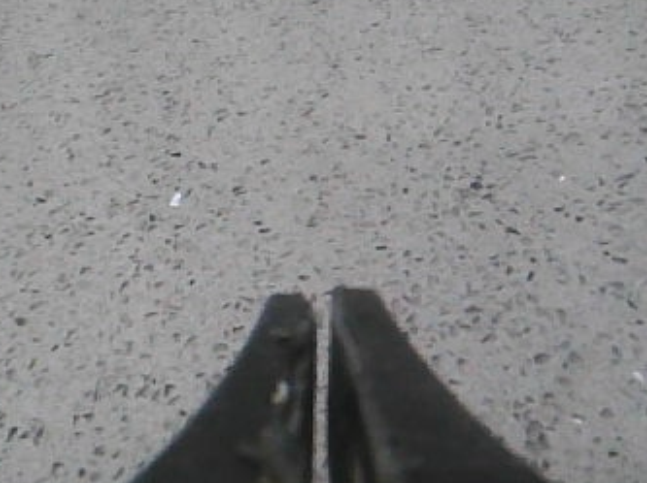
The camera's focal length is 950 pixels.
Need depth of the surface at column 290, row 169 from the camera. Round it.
Approx. 23 centimetres

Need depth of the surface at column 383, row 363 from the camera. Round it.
Approx. 10 centimetres

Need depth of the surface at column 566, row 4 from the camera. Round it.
Approx. 27 centimetres

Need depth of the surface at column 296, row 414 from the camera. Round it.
Approx. 9 centimetres

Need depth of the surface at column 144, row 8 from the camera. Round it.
Approx. 30 centimetres

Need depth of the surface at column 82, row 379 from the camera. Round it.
Approx. 18 centimetres

